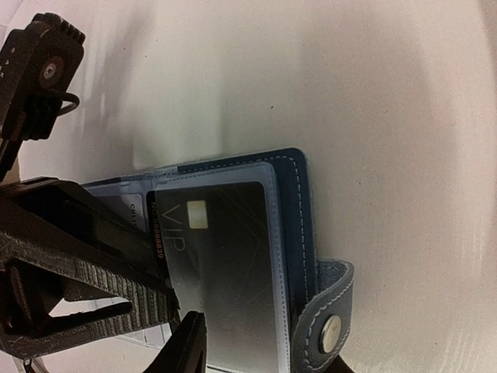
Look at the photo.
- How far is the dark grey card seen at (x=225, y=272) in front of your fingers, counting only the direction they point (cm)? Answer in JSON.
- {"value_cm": 1.3}
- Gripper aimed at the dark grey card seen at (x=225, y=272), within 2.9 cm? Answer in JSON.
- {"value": true}
